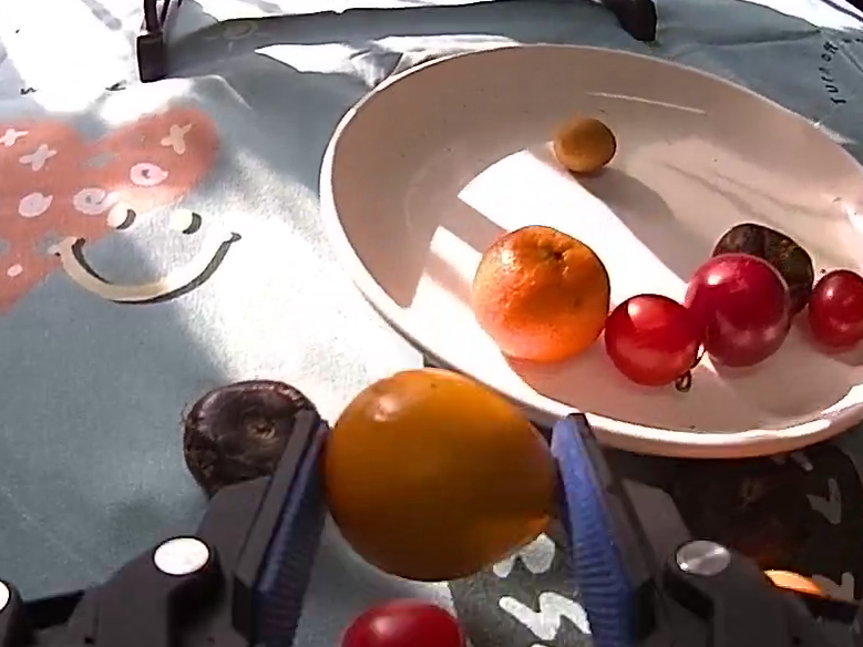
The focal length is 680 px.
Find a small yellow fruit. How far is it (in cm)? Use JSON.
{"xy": [583, 143], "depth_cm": 30.4}
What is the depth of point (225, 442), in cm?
18.4
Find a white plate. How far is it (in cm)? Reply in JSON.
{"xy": [440, 108], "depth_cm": 32.8}
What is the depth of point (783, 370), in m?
0.228
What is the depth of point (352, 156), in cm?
27.5
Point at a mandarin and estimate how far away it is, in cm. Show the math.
Pixel: (538, 293)
Edges: (540, 226), (540, 365)
Size in pixels = 365 − 226 = 139 px
Actual size ≈ 4.4 cm
Depth = focal length × actual size ÷ size in pixels = 680 × 4.4 ÷ 139 = 21.5 cm
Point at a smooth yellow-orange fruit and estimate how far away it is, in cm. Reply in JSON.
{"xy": [434, 490], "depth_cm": 10.3}
